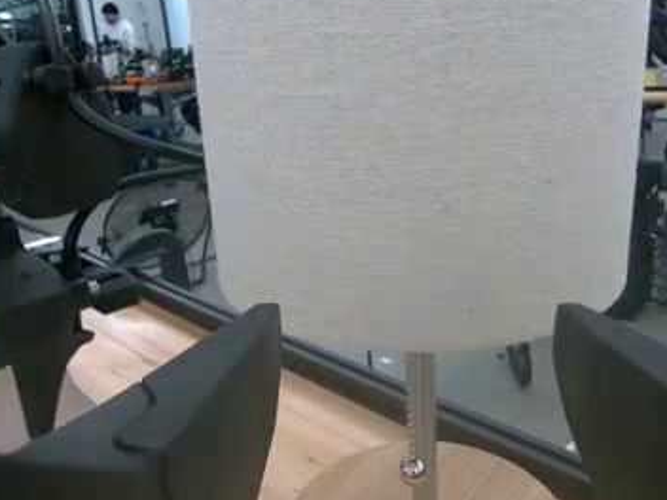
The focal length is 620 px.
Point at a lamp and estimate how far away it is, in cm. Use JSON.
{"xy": [421, 10], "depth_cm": 17.1}
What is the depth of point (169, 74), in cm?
427.8
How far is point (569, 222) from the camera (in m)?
0.187
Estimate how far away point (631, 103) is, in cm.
18.5
